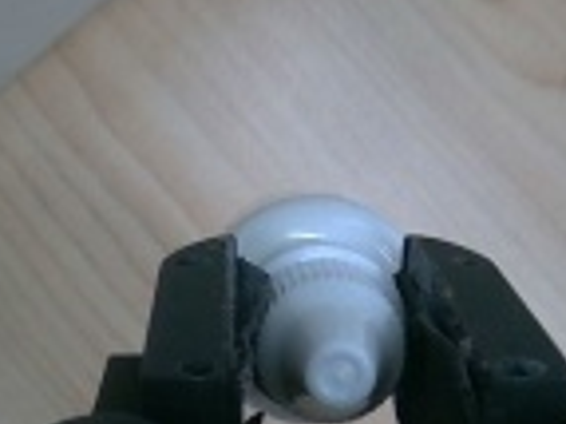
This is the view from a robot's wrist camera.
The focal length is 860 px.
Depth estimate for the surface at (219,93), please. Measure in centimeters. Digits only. 24.8
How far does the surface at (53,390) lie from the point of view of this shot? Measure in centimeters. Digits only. 23.9
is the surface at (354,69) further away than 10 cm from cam yes
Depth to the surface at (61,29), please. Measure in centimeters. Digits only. 23.4
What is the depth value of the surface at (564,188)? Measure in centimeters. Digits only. 26.3
